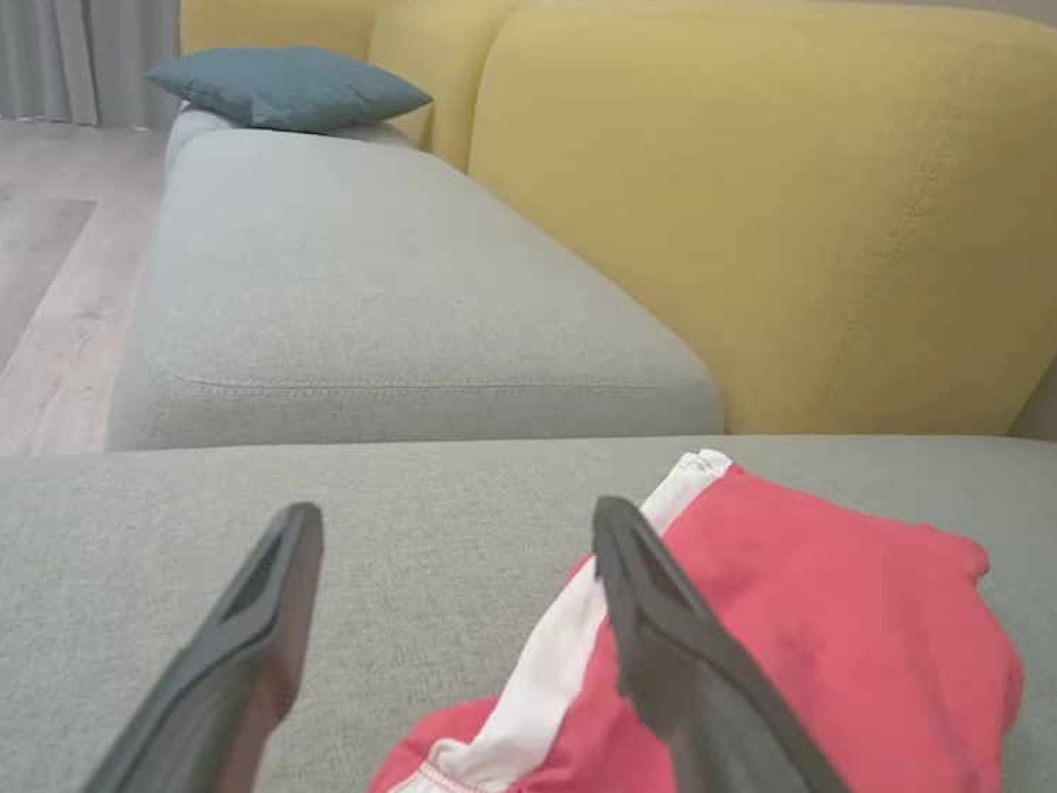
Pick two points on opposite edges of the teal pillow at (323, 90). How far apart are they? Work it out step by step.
Actual span ≈ 66.5 cm
Edges: (148, 74), (431, 101)
Apparent span = √((431 − 148)² + (101 − 74)²) = 284 px
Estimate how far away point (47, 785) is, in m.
0.202
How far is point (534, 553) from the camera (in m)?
0.324
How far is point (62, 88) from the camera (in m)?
2.994
